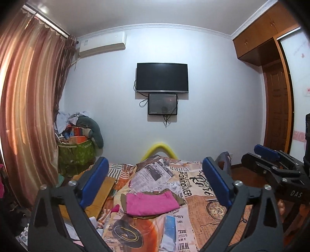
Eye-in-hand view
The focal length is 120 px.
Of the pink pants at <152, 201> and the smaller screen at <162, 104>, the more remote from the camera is the smaller screen.
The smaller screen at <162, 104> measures 39 centimetres across.
